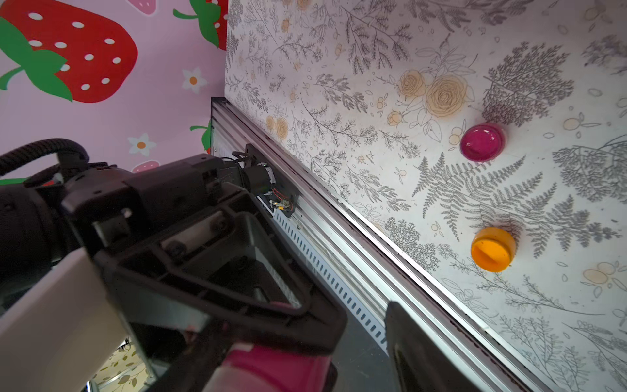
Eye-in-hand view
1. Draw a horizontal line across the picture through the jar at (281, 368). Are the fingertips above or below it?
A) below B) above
B
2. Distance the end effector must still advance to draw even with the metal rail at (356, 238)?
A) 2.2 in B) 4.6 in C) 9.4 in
C
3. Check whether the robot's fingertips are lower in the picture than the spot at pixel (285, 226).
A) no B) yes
B
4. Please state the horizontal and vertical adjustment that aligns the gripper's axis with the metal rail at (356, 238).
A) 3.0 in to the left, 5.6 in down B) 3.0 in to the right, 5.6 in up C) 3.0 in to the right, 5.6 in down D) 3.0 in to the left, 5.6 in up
C
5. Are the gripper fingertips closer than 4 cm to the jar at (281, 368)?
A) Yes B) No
A
